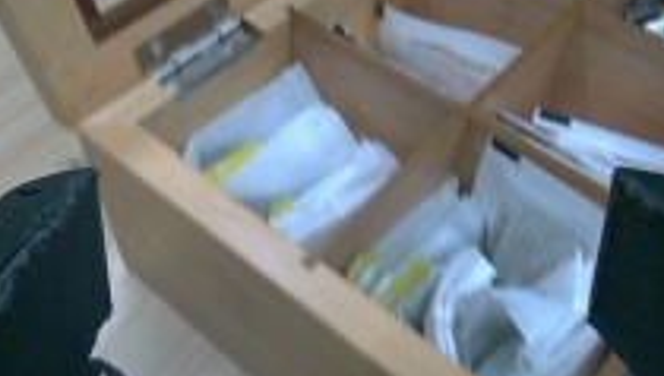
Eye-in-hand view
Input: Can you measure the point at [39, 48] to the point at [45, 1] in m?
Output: 0.012 m.
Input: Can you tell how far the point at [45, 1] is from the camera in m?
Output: 0.180 m.
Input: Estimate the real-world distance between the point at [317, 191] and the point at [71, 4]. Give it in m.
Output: 0.089 m.
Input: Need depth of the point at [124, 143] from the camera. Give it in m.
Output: 0.190 m.
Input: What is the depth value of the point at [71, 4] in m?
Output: 0.185 m.
